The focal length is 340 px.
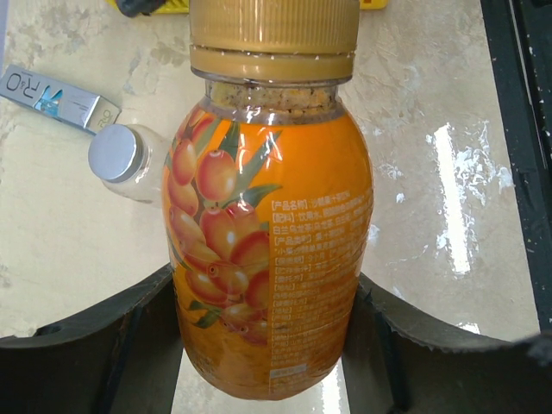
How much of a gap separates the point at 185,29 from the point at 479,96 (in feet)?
1.245

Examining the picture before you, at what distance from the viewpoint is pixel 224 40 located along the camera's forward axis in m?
0.067

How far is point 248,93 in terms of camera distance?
0.071 meters

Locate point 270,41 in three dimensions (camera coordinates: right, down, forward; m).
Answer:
(-0.002, -0.032, 0.064)

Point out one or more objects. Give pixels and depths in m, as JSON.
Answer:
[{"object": "silver-grey cap", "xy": [116, 153], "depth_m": 0.302}, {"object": "brownish-orange cap", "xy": [274, 34], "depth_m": 0.064}]

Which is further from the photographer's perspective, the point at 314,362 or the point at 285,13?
the point at 314,362

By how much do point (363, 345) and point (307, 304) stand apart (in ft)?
0.076

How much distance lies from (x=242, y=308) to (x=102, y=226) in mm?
429

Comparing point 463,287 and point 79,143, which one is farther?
point 79,143

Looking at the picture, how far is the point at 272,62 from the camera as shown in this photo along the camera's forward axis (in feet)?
0.217

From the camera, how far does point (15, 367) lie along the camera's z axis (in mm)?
49

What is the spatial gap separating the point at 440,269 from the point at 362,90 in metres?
0.213

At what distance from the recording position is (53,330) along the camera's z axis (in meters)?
0.074

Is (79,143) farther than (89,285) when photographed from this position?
Yes

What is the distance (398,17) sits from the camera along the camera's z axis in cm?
38.5

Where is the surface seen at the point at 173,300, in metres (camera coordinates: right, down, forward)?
(-0.038, 0.032, 0.118)

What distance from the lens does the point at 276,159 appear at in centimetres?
7.2

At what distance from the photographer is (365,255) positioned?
1.161 feet
